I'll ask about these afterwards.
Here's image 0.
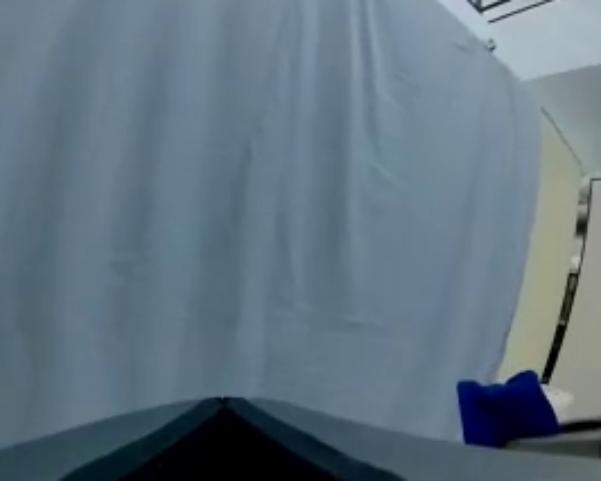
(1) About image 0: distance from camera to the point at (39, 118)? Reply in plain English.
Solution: Depth: 412mm.
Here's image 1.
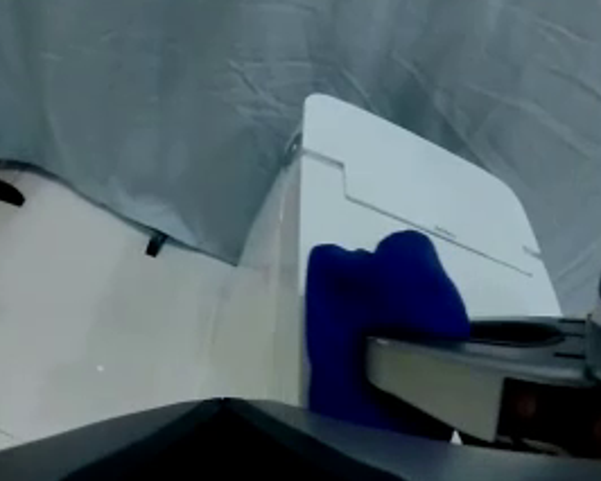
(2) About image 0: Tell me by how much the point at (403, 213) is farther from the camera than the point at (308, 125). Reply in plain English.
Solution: Depth difference is 146mm.
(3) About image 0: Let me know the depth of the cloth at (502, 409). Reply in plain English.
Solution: 244mm from the camera.
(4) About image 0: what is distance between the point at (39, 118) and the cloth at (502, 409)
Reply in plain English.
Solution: Best guess: 668mm.
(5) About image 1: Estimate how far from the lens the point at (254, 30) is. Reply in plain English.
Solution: Looks like 462mm.
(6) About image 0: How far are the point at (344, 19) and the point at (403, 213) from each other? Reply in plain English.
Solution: Roughly 461mm.
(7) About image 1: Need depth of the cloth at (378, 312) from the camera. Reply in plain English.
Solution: Approximately 165mm.
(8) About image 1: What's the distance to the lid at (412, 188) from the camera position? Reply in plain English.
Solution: Estimated at 404mm.
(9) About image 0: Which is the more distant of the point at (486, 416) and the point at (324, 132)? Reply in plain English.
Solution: It's the point at (324, 132).
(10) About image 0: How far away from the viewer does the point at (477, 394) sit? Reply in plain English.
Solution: Roughly 255mm.
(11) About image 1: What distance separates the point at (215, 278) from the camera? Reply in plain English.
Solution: Approximately 795mm.
